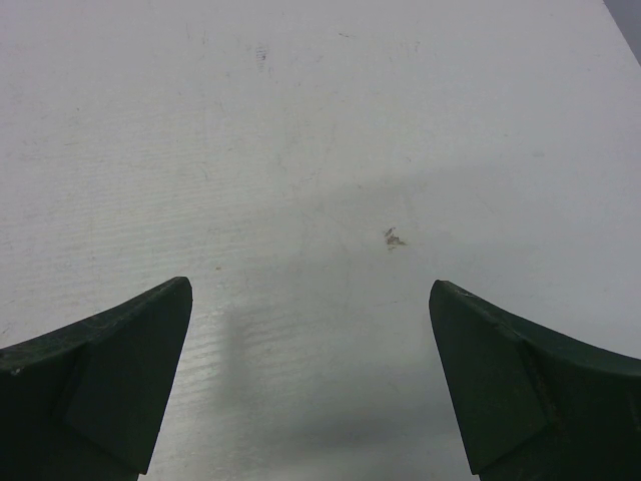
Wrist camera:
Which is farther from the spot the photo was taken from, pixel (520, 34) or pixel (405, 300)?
Between pixel (520, 34) and pixel (405, 300), the one lying at greater depth is pixel (520, 34).
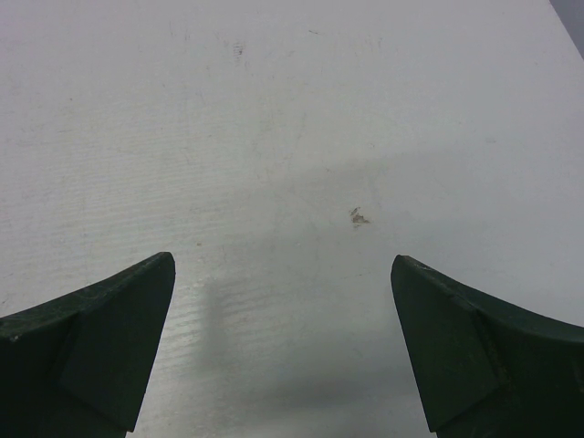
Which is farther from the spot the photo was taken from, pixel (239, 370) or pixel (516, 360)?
Between pixel (239, 370) and pixel (516, 360), the one lying at greater depth is pixel (239, 370).
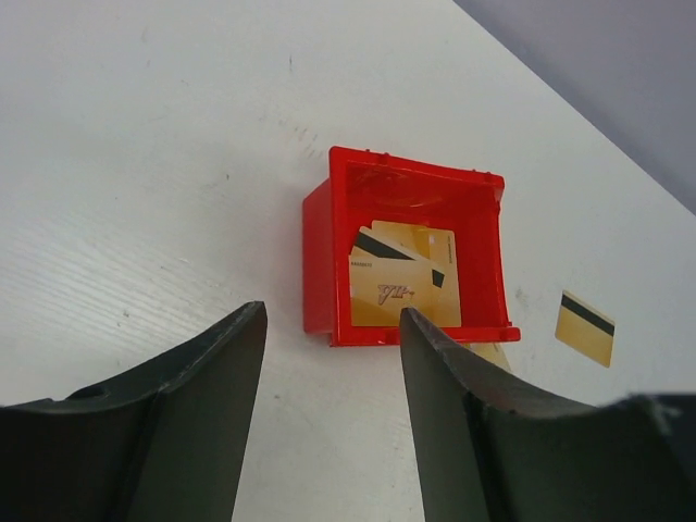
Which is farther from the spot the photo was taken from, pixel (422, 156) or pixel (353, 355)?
Between pixel (422, 156) and pixel (353, 355), the one lying at greater depth is pixel (422, 156).
